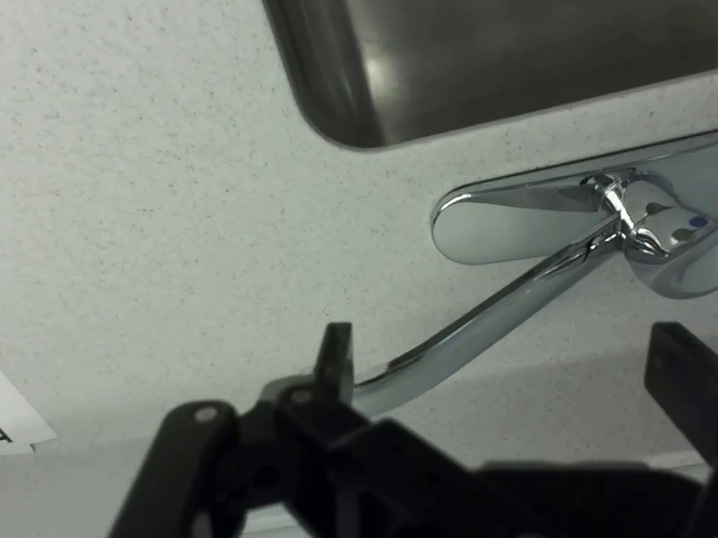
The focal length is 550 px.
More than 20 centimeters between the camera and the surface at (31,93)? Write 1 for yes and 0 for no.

1

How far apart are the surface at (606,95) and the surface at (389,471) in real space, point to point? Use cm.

The distance is about 33.1 centimeters.

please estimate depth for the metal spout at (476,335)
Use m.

Approximately 0.266 meters.

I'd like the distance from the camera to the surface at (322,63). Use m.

Approximately 0.342 meters.

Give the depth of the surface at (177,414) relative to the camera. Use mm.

Its depth is about 110 millimeters.

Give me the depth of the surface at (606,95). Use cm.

I'd estimate 34.3 centimeters.

